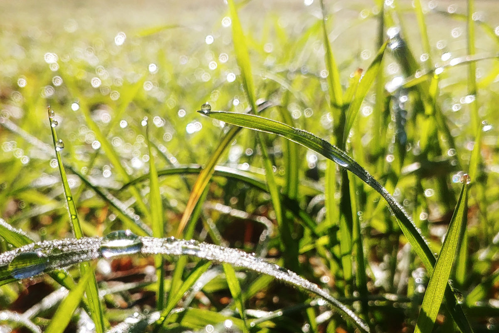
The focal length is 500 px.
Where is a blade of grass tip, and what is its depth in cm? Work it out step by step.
Position in the image: (156, 217)
Edge pixels: (146, 117), (162, 307)
Apparent size = √((162 - 146)² + (307 - 117)²) = 191 px
Physical size ≈ 3.0 cm
Distance from the camera = focal length × physical size / apparent size = 500 × 3.0 / 191 = 7.9 cm
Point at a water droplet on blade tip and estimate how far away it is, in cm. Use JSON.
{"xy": [27, 264], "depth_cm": 5.7}
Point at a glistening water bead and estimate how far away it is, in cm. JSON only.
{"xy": [120, 243], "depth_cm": 6.1}
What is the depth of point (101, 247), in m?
0.06
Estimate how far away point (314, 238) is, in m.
0.09
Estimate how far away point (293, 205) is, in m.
0.09
